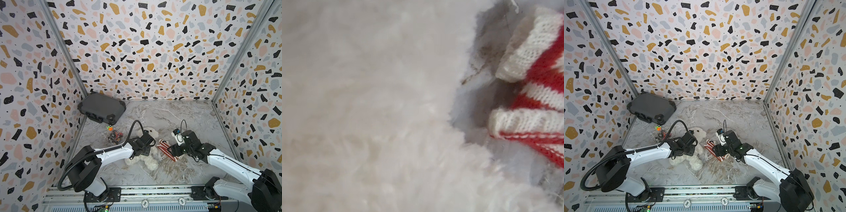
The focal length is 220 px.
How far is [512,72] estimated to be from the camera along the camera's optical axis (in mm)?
143

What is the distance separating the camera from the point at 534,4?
17.8 centimetres

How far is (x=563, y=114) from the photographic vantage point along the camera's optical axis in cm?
13.0

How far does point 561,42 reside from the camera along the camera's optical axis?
13.0 cm

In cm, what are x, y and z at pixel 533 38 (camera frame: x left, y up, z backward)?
(-5.0, 2.9, -12.9)

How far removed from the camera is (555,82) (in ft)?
0.438

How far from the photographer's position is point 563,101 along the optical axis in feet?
0.443

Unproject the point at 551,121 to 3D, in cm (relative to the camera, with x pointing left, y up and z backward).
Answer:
(-5.9, -0.8, -12.7)

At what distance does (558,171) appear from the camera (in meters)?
0.167

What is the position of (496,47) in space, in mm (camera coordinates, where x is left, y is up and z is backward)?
(-44, 33, -166)

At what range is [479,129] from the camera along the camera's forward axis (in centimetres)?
15.5

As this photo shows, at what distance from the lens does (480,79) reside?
0.524 feet
